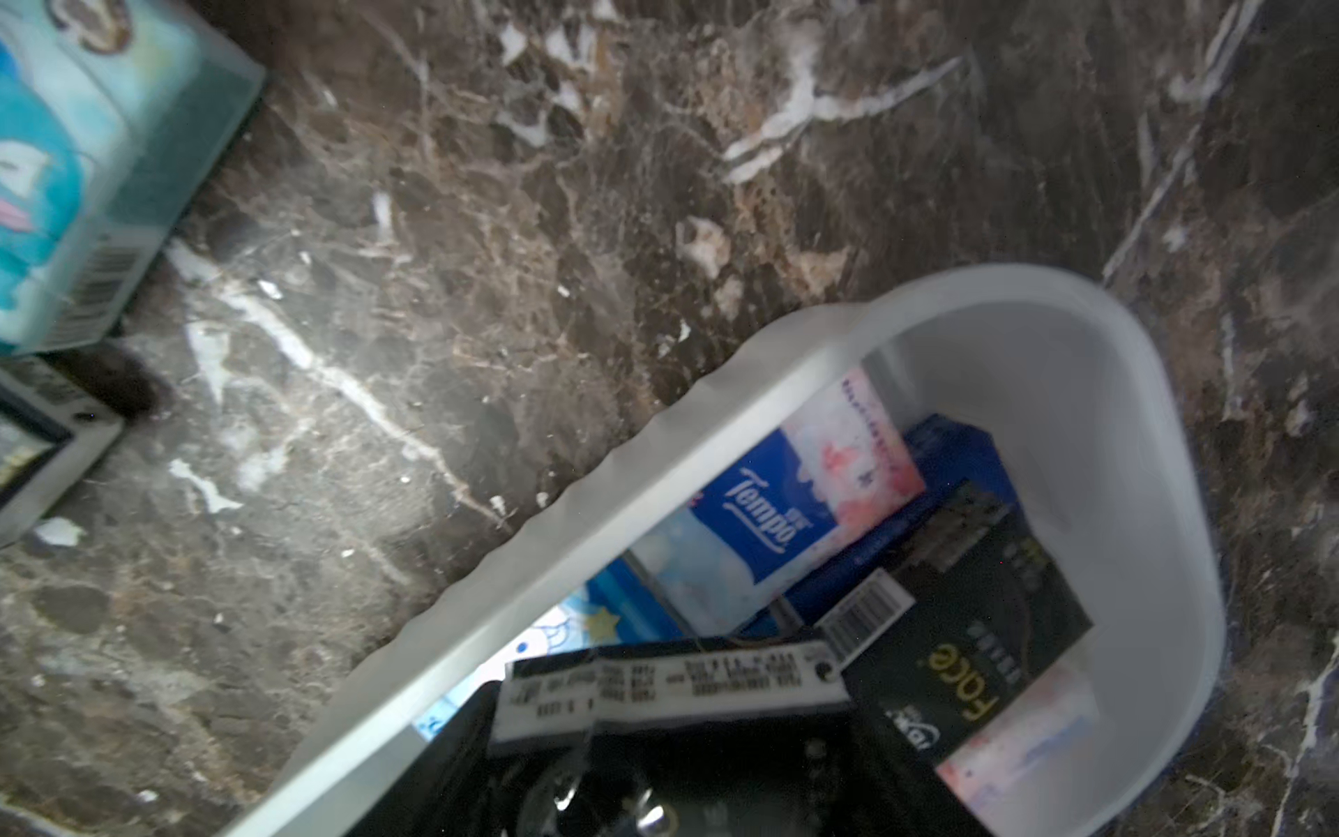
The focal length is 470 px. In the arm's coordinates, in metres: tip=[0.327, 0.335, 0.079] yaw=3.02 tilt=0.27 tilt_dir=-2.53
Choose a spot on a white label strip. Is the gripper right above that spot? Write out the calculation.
White label strip: pixel (667, 689)
Going straight down, the gripper lands at: (665, 698)
Gap right in the image ≈ -0.001 m
Gap up in the image ≈ 0.012 m
Image right, in the arm's axes = (cos(yaw), sin(yaw)) = (cos(3.02), sin(3.02)) = (-0.993, 0.121)
Image up, in the arm's axes = (-sin(yaw), cos(yaw)) = (-0.121, -0.993)
Move = gap right × image right + gap up × image up = -0.001 × (-0.993, 0.121) + 0.012 × (-0.121, -0.993) = (0.000, -0.012) m
Target = tip + move = (0.327, 0.335) + (0.000, -0.012) = (0.327, 0.323) m
Distance to move = √(0.000² + (-0.012)²) = 0.012 m
Lined up (within 0.02 m)? 0.012 < 0.02, so yes
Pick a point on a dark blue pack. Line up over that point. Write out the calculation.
Dark blue pack: pixel (950, 450)
Going straight down, the gripper lands at: (665, 698)
Gap right in the image ≈ 0.091 m
Gap up in the image ≈ 0.032 m
Image right, in the arm's axes = (cos(yaw), sin(yaw)) = (cos(3.02), sin(3.02)) = (-0.993, 0.121)
Image up, in the arm's axes = (-sin(yaw), cos(yaw)) = (-0.121, -0.993)
Move = gap right × image right + gap up × image up = 0.091 × (-0.993, 0.121) + 0.032 × (-0.121, -0.993) = (-0.094, -0.021) m
Target = tip + move = (0.327, 0.335) + (-0.094, -0.021) = (0.233, 0.314) m
Distance to move = √((-0.094)² + (-0.021)²) = 0.096 m
Already lined up (within 0.02 m)? 0.096 ≥ 0.02, so no
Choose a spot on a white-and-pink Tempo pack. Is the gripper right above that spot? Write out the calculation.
White-and-pink Tempo pack: pixel (783, 508)
Going straight down, the gripper lands at: (665, 698)
Gap right in the image ≈ 0.035 m
Gap up in the image ≈ 0.024 m
Image right, in the arm's axes = (cos(yaw), sin(yaw)) = (cos(3.02), sin(3.02)) = (-0.993, 0.121)
Image up, in the arm's axes = (-sin(yaw), cos(yaw)) = (-0.121, -0.993)
Move = gap right × image right + gap up × image up = 0.035 × (-0.993, 0.121) + 0.024 × (-0.121, -0.993) = (-0.038, -0.020) m
Target = tip + move = (0.327, 0.335) + (-0.038, -0.020) = (0.289, 0.315) m
Distance to move = √((-0.038)² + (-0.020)²) = 0.043 m
Lined up (within 0.02 m)? 0.043 ≥ 0.02, so no
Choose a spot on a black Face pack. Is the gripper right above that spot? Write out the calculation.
Black Face pack: pixel (971, 653)
Going straight down, the gripper lands at: (665, 698)
Gap right in the image ≈ 0.077 m
Gap up in the image ≈ -0.005 m (measured parallel to the ground, though from here the point appears above the landing spot)
Image right, in the arm's axes = (cos(yaw), sin(yaw)) = (cos(3.02), sin(3.02)) = (-0.993, 0.121)
Image up, in the arm's axes = (-sin(yaw), cos(yaw)) = (-0.121, -0.993)
Move = gap right × image right + gap up × image up = 0.077 × (-0.993, 0.121) + (-0.005) × (-0.121, -0.993) = (-0.076, 0.014) m
Target = tip + move = (0.327, 0.335) + (-0.076, 0.014) = (0.251, 0.349) m
Distance to move = √((-0.076)² + 0.014²) = 0.077 m
Lined up (within 0.02 m)? 0.077 ≥ 0.02, so no
